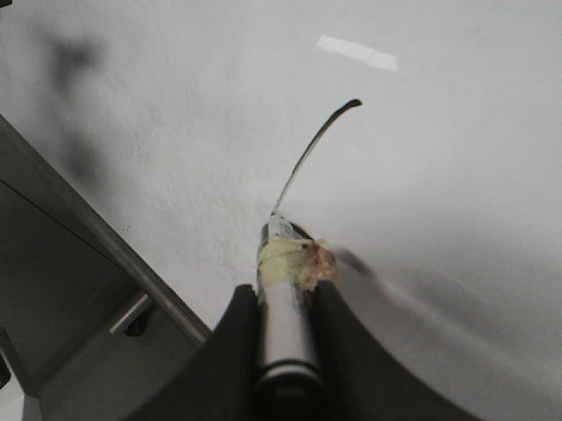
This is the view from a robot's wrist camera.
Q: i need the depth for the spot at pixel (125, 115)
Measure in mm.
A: Its depth is about 302 mm.
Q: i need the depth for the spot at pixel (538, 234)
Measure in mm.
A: Its depth is about 133 mm.
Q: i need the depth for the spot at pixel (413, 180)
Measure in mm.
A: Its depth is about 158 mm.
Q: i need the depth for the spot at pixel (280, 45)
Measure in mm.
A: Its depth is about 190 mm.
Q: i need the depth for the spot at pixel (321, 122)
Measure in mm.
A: Its depth is about 182 mm.
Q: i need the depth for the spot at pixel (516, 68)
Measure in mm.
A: Its depth is about 129 mm.
